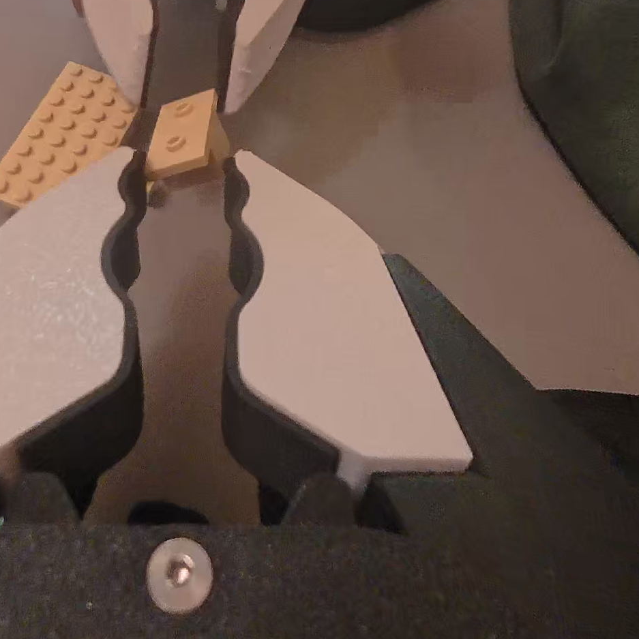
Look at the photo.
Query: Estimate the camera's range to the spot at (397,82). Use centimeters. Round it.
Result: 25 cm from the camera.
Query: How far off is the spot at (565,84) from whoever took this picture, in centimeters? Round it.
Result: Looks like 24 cm.
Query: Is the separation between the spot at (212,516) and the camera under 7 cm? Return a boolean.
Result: False
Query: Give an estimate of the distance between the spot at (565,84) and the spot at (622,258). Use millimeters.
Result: Straight line: 73 mm.
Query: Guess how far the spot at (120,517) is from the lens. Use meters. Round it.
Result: It's about 0.15 m away.
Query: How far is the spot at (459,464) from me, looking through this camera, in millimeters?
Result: About 73 mm from the camera.
